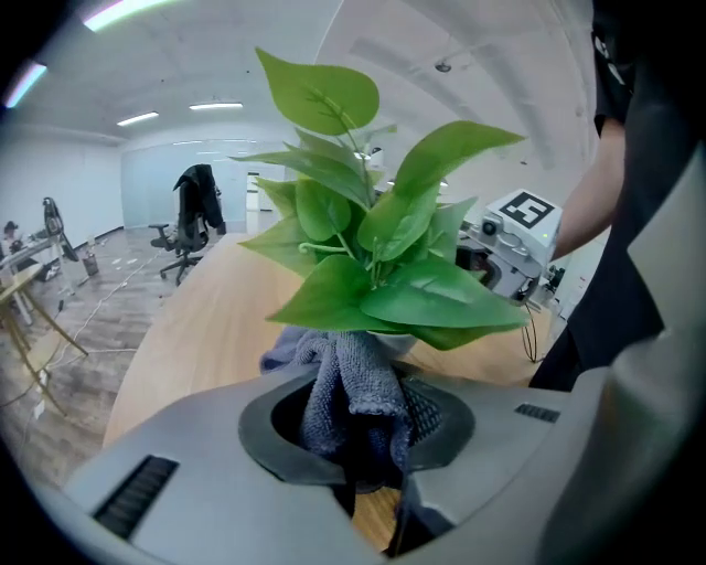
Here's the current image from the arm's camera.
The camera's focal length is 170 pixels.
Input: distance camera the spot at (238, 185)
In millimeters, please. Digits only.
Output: 3702
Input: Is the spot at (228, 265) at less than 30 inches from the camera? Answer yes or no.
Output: yes
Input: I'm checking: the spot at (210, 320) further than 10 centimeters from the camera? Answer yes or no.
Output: yes
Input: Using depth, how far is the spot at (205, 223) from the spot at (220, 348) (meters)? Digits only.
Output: 2.028
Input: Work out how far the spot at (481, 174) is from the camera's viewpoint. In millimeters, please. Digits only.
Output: 4106
